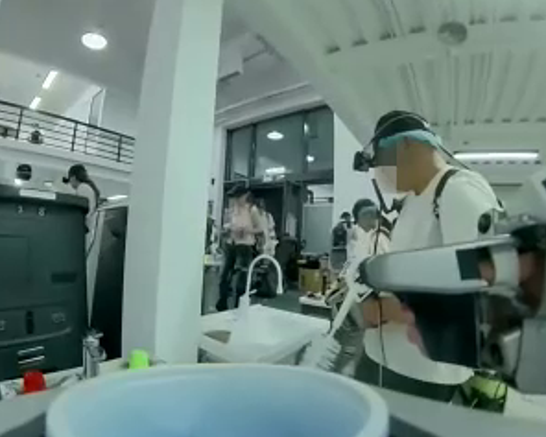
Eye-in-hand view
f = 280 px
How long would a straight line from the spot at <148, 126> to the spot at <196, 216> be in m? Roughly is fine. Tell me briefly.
Close to 0.4 m.
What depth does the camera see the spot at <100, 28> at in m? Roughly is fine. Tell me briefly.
Around 3.6 m.
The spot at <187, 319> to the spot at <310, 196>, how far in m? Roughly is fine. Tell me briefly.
It's about 5.0 m.
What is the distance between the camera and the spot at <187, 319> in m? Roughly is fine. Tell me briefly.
It's 0.9 m away.
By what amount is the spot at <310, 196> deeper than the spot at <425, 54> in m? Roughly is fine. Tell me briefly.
Something like 3.6 m.
